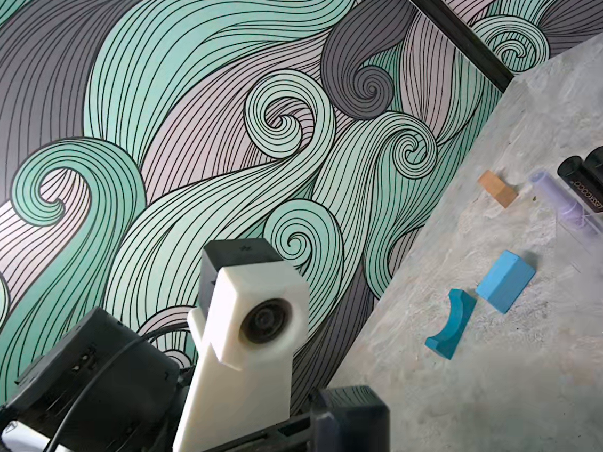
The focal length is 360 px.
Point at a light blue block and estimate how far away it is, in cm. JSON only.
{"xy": [511, 273], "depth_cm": 35.3}
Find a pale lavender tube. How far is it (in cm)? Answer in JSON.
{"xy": [550, 189], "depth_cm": 37.6}
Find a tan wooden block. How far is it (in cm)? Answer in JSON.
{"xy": [493, 185], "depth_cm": 50.1}
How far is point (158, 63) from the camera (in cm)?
58.4
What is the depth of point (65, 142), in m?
0.54
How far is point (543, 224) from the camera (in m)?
0.38
